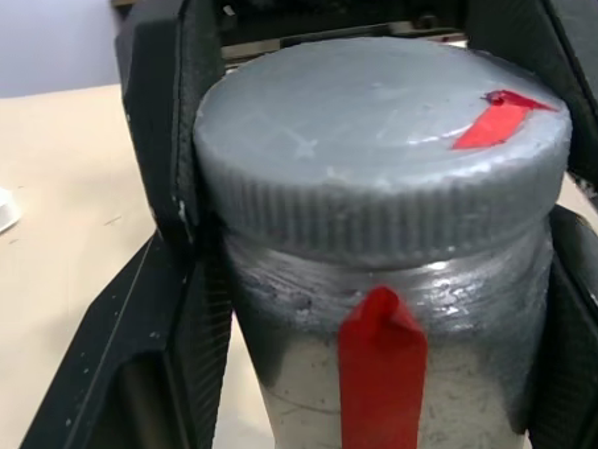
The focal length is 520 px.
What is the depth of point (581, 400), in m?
0.062
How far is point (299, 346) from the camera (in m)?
0.065
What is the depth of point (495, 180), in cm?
5.4
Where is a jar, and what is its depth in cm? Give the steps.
Position in the image: (380, 399)
Edges: (227, 258), (551, 258)
Size in the image = 551 - 227 = 324 px
Physical size ~ 4.1 cm
Distance = focal length * physical size / size in the image = 520 * 4.1 / 324 = 6.6 cm
